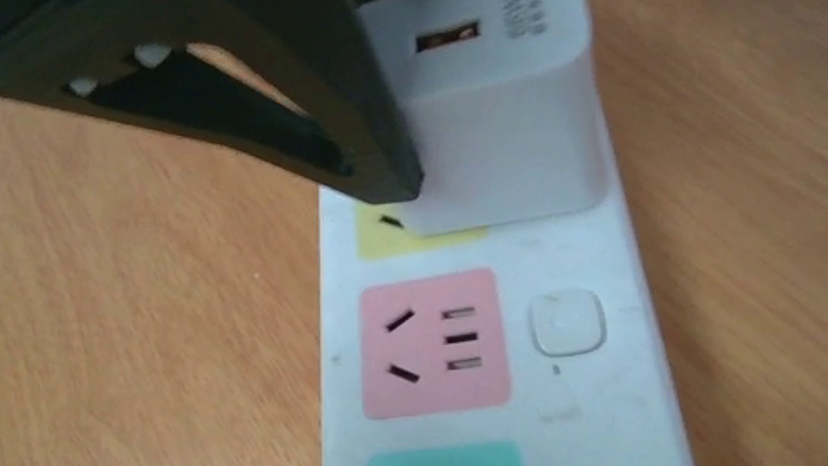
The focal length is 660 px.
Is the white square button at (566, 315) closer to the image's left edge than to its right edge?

No.

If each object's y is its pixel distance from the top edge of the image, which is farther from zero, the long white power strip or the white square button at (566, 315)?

The long white power strip.

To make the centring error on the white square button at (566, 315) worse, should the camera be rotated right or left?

Left.

